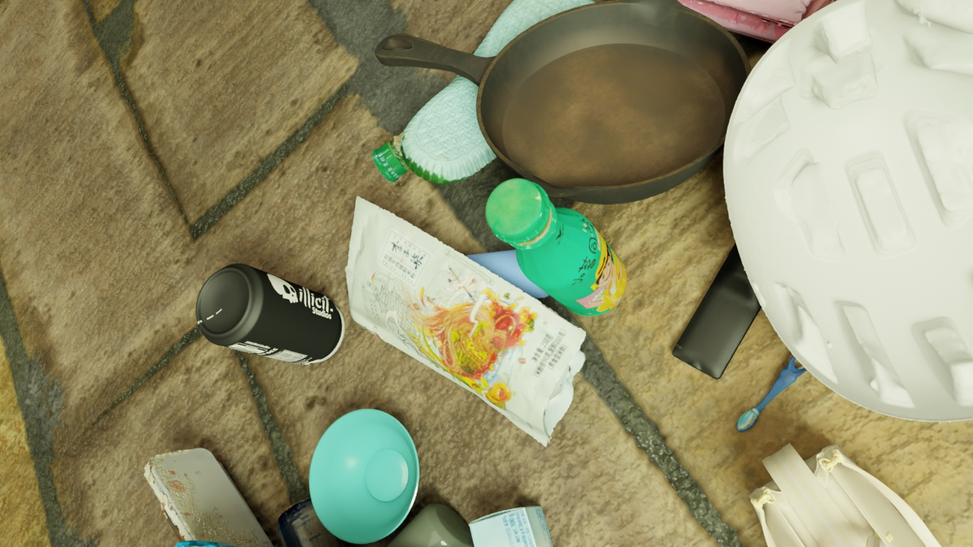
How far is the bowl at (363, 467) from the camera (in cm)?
67.3
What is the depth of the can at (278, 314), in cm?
71.1
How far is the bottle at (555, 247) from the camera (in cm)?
56.5
